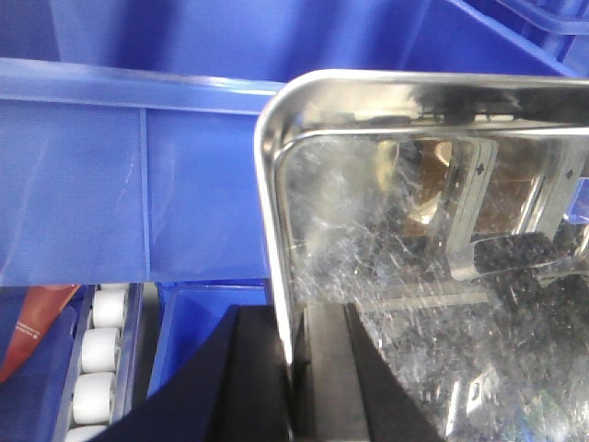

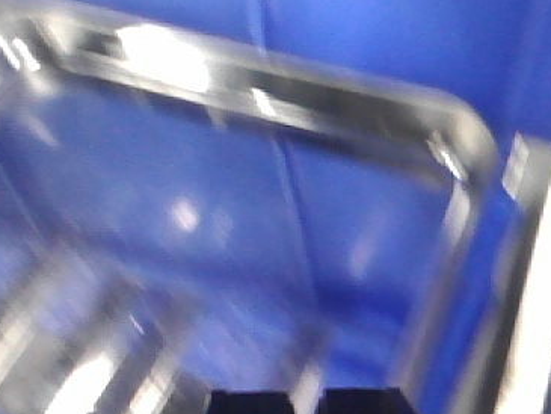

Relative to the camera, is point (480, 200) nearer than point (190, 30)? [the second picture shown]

Yes.

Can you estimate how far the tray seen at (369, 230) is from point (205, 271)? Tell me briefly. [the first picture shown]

It comes to 19.4 cm.

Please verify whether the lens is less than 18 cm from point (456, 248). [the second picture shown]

No.

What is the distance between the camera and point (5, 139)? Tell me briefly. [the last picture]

The camera is 38.3 cm from point (5, 139).

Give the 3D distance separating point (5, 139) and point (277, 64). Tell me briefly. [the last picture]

Approximately 15.9 cm.

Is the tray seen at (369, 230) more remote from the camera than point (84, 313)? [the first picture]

No.

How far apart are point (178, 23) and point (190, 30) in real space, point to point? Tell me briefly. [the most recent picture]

About 0.6 cm apart.

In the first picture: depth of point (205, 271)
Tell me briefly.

35.2 cm.

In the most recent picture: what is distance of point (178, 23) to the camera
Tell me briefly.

Around 31.8 cm.

